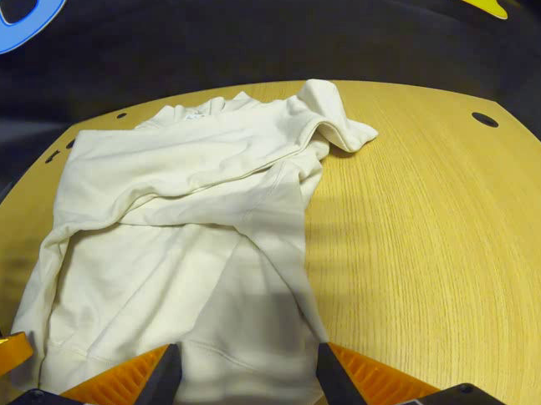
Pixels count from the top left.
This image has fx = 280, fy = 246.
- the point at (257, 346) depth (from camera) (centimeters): 15.4
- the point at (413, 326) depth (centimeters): 15.8
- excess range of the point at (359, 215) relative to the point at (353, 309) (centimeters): 6.4
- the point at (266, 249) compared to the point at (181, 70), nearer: point at (266, 249)
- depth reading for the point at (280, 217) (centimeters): 22.1
